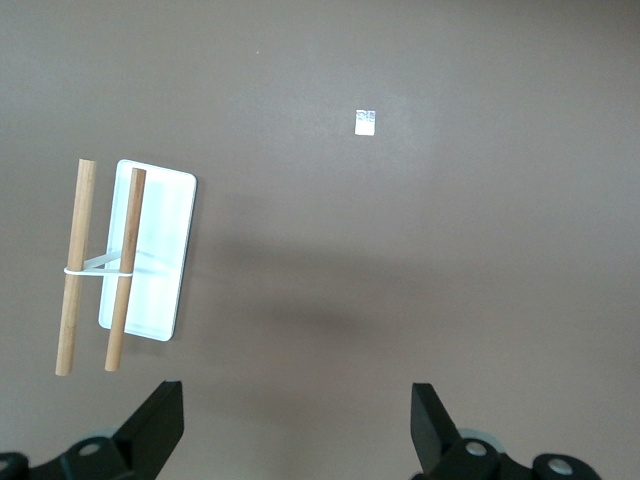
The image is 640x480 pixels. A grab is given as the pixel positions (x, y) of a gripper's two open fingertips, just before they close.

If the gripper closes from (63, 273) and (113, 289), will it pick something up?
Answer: Yes

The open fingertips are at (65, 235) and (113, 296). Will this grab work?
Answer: Yes

